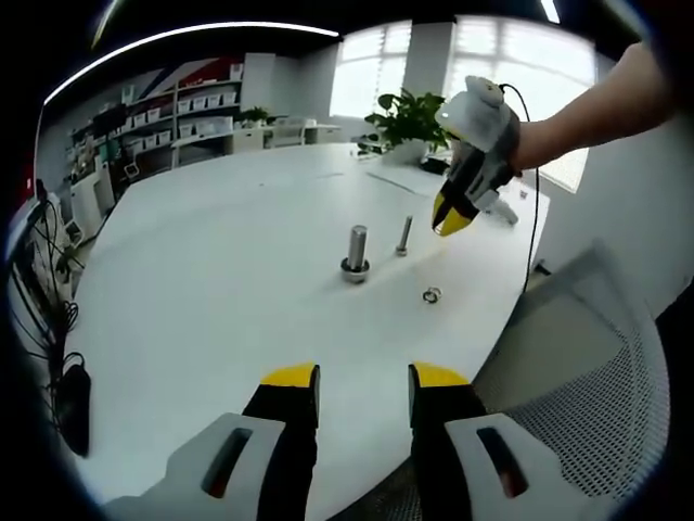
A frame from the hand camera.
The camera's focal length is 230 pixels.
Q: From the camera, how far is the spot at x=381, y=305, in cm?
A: Approximately 25.8cm
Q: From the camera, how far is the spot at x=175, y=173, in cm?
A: Approximately 66.1cm
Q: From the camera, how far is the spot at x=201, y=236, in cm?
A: Approximately 32.4cm
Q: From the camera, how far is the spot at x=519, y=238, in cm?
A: Approximately 48.9cm
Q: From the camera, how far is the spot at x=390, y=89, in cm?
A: Approximately 266.9cm
